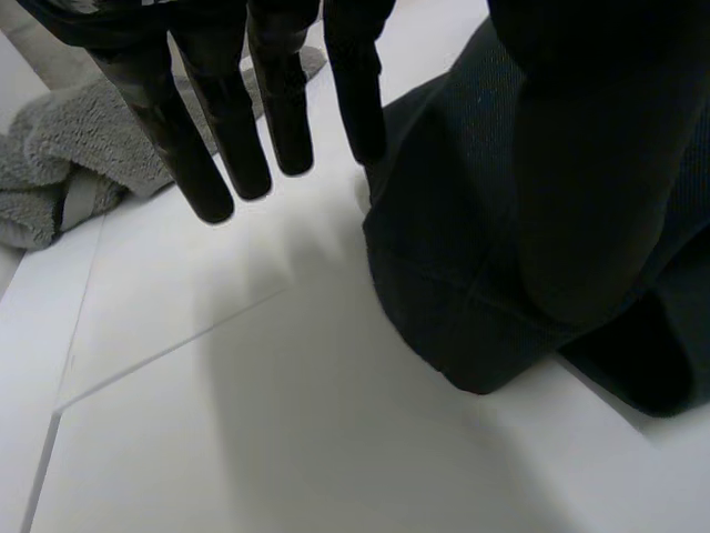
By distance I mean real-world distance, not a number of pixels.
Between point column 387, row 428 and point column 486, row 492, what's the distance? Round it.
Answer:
3 cm.
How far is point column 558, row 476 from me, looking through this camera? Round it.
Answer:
11 cm.
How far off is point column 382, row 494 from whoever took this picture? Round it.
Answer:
12 cm.
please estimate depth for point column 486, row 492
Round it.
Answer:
11 cm.
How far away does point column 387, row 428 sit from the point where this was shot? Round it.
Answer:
13 cm.
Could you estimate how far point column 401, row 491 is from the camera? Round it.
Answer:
12 cm.
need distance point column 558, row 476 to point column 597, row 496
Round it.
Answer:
1 cm.
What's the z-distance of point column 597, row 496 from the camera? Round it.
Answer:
10 cm.
